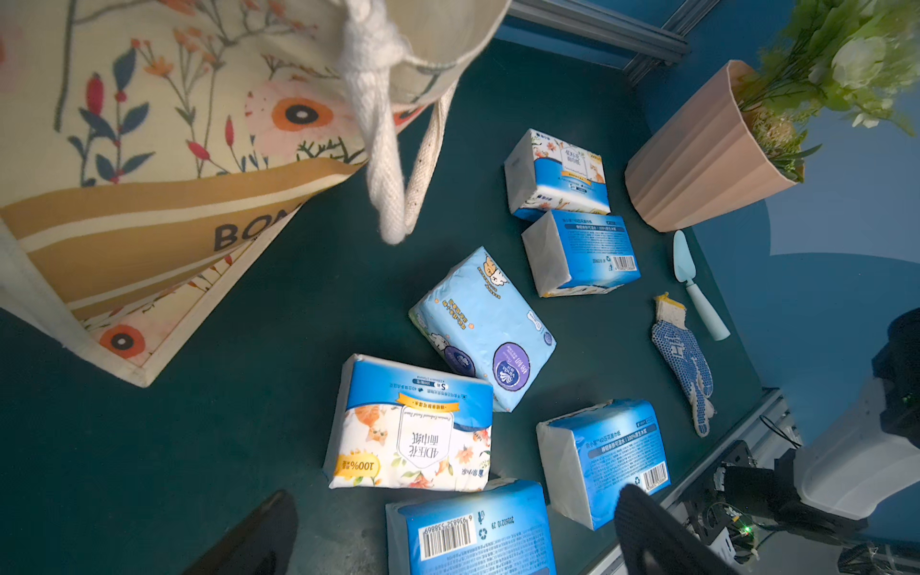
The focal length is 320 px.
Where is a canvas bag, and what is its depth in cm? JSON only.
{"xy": [187, 114], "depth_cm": 12.7}
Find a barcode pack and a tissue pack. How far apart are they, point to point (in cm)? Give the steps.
Barcode pack: pixel (580, 246), depth ≈ 39.2 cm
Tissue pack: pixel (602, 448), depth ≈ 32.7 cm
Difference across the image ≈ 20.2 cm
Depth difference = 39.2 − 32.7 = 6.5 cm
Distance = √(difference across the image² + depth difference²) = √(20.2² + 6.5²) = 21.2 cm
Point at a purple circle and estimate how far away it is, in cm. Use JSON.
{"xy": [509, 362], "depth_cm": 31.7}
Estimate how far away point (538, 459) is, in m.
0.371
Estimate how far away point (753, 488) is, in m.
0.454
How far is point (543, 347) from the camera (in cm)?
34.3
